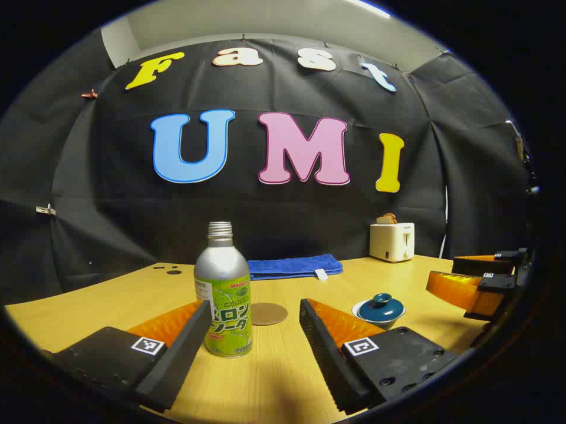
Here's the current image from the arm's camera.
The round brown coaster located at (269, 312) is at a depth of 27 cm.
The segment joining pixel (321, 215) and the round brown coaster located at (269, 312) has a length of 41 cm.
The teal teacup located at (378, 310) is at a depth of 16 cm.
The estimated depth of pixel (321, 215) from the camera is 61 cm.
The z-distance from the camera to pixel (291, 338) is 19 cm.
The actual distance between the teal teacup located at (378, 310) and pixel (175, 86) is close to 83 cm.
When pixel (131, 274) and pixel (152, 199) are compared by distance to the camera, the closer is pixel (131, 274).
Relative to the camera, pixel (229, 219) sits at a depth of 54 cm.
